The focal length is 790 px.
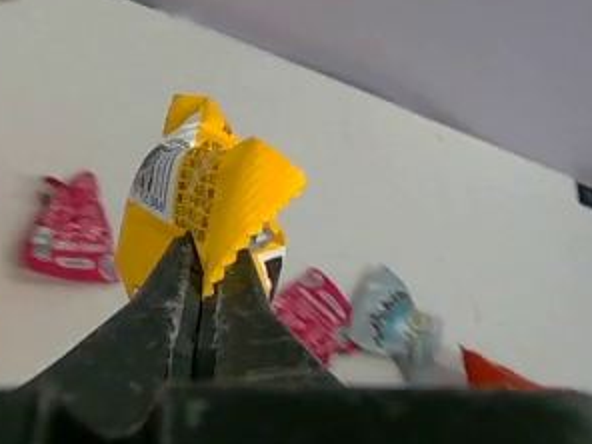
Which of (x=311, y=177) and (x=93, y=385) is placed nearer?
(x=93, y=385)

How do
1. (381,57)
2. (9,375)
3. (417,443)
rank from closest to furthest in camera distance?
(417,443), (9,375), (381,57)

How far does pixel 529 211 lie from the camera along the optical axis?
94.9cm

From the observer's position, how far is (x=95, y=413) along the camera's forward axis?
72mm

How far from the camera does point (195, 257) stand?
13.3 centimetres

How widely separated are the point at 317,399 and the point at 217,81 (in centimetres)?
79.5

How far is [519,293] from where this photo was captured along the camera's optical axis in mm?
887

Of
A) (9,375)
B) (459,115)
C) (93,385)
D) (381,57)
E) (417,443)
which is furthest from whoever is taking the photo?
(459,115)

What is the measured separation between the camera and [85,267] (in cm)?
65.5

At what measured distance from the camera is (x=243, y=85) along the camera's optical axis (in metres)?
0.823

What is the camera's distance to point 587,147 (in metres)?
0.971

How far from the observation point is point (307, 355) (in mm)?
92

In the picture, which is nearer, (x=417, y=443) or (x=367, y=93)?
(x=417, y=443)

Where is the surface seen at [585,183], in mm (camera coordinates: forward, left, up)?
(1032, -370, 51)

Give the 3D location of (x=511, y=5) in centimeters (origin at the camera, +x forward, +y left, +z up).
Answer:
(77.8, -21.2, 21.5)

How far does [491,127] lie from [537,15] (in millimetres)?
192

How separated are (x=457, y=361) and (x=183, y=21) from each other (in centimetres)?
45.0

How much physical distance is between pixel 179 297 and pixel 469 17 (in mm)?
745

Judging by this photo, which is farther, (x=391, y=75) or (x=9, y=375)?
(x=391, y=75)

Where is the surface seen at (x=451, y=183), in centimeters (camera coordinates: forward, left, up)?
(90.6, -17.5, 4.5)

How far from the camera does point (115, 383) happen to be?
8.1cm

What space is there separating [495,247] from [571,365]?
0.486 ft
